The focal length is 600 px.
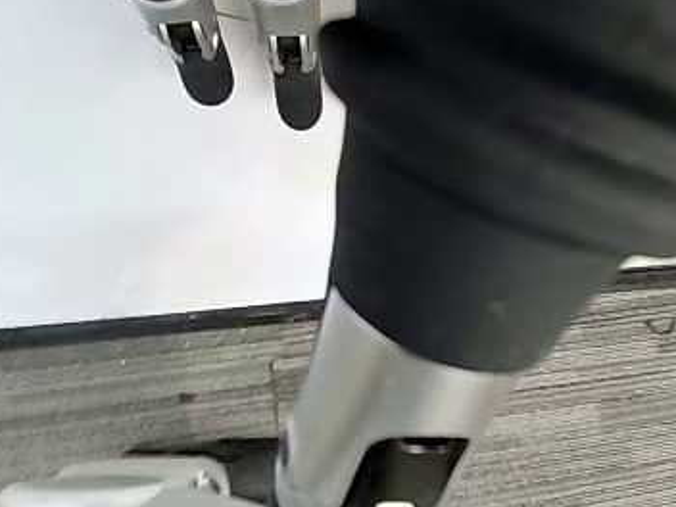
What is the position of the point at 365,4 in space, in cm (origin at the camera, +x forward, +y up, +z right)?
(6.1, 2.5, 0.3)

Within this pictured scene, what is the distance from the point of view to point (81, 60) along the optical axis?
0.231 meters

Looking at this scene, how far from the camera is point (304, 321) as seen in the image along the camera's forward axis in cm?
60.2

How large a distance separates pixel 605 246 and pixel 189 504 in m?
0.190

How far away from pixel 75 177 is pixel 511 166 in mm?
300

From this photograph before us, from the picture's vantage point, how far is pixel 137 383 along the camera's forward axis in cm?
54.8

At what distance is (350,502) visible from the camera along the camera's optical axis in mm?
89

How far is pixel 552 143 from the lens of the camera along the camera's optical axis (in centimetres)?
5.9

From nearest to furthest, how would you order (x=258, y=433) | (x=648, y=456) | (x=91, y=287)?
(x=91, y=287)
(x=258, y=433)
(x=648, y=456)

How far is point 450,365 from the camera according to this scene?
0.247 feet

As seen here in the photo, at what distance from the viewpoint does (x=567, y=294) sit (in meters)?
0.073

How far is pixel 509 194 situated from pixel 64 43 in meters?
0.210

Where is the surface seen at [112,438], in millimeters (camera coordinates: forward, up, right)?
(533, -165, -200)

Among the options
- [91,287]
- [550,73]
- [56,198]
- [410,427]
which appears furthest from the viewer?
[91,287]

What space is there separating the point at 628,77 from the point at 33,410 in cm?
57.2

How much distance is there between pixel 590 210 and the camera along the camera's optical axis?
64 mm

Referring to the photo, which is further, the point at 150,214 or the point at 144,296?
the point at 144,296

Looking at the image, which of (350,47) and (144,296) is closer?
(350,47)

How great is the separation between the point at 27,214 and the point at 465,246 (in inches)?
13.45

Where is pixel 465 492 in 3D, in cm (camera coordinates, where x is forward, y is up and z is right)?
(60.3, -24.2, 13.0)

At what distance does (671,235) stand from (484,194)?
2.5cm

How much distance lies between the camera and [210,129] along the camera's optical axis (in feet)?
0.953

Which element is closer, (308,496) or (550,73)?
(550,73)
